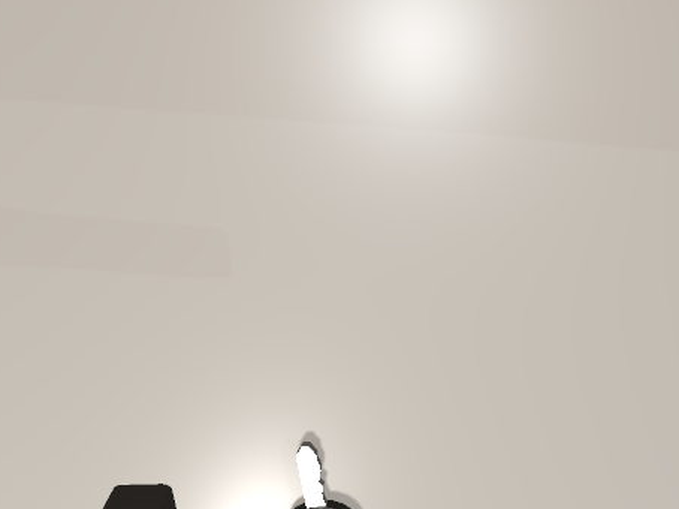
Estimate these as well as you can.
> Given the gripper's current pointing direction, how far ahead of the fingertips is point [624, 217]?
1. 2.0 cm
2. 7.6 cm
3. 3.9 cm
2.
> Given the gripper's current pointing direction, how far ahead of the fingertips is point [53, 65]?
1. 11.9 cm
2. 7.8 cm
2.
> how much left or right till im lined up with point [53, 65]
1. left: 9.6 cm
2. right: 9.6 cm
1.
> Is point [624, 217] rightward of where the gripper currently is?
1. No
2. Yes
2.
